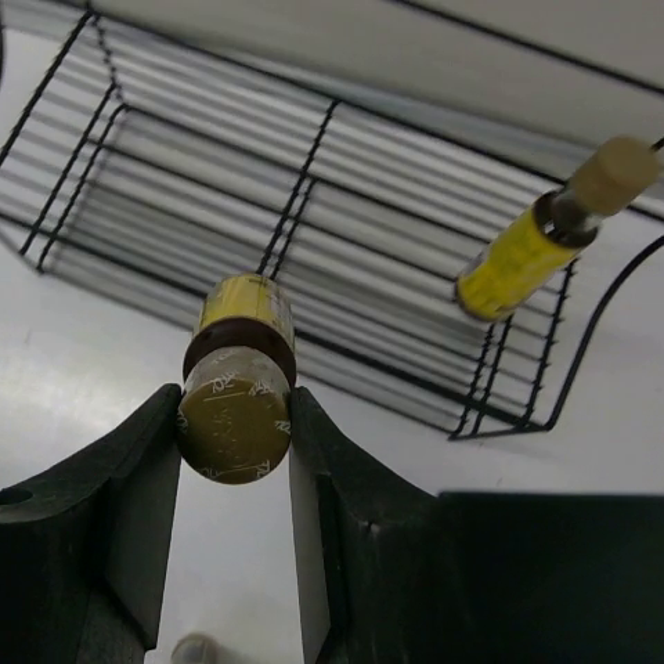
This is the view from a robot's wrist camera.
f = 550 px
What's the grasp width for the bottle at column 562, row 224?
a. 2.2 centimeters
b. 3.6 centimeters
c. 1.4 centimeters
b.
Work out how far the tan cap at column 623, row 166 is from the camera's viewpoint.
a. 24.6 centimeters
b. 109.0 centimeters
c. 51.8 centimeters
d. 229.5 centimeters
a.
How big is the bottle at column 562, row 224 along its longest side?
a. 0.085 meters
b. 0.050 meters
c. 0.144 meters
c.
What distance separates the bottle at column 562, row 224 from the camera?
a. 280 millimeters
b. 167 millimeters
a.
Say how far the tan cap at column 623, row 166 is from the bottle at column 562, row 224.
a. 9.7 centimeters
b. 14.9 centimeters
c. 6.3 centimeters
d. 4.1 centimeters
d.
